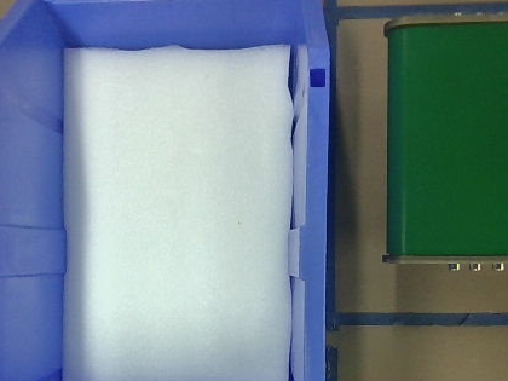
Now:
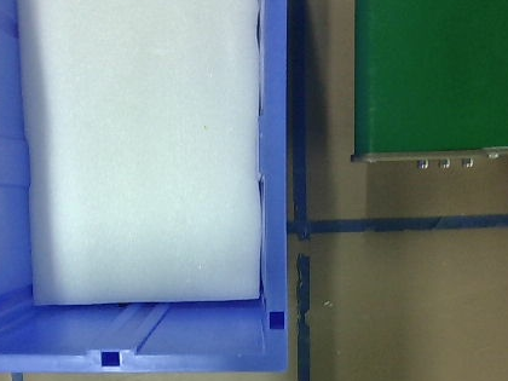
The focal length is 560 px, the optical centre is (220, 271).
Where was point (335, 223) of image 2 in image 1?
[364, 315]
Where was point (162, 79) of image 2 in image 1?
[199, 175]
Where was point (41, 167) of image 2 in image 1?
[78, 255]
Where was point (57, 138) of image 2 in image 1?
[95, 228]
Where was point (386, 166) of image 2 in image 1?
[414, 262]
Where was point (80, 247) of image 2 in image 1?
[112, 334]
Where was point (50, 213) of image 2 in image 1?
[84, 299]
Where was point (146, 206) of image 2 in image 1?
[179, 295]
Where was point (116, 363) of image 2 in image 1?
out of view
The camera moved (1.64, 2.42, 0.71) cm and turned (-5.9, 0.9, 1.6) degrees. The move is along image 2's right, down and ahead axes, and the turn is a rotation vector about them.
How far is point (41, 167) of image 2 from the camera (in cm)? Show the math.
In image 1: (78, 255)
Lens distortion: small
Corrected for the turn = (78, 255) rotated by (5.9, -0.9, -1.6) degrees = (66, 201)
Disparity in y = 201 - 167 = 34 px
Pixels from centre = 201 - 271 = -70 px
Depth = (focal length · move down - pixels from centre · move ahead) / disparity = (560 · 2.42 - (-70) · 0.71) / 34 = (1355.2 - (-49.7)) / 34 = 1404.9 / 34 = 41.3 cm
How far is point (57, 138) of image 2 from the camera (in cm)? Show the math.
In image 1: (95, 228)
Lens distortion: small
Corrected for the turn = (95, 228) rotated by (5.9, -0.9, -1.6) degrees = (82, 173)
Disparity in y = 173 - 138 = 35 px
Pixels from centre = 173 - 271 = -98 px
Depth = (focal length · move down - pixels from centre · move ahead) / disparity = (560 · 2.42 - (-98) · 0.71) / 35 = (1355.2 - (-69.58)) / 35 = 1424.78 / 35 = 40.7 cm
